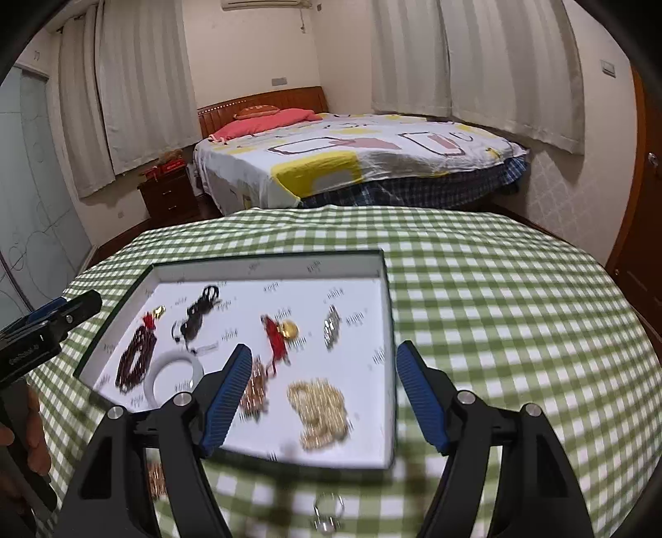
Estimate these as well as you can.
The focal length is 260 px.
- Please compare the surface at 199,178 and the surface at 379,237 and say which is nearer to the camera.
- The surface at 379,237, I think.
- What depth does the camera see the surface at 366,200 at?
- Somewhere near 59.7 centimetres.
- How far away from the viewer does the surface at 284,75 sit?
- Its depth is about 199.6 centimetres.
- The surface at 478,333 or the surface at 210,292: which one is nearer the camera?
- Closer: the surface at 478,333
- How far is the surface at 311,272 from me, looking through this camera?
- It's 29.1 centimetres away.
- Determine the distance from the surface at 379,237 to the surface at 284,75.
- It comes to 275.3 centimetres.
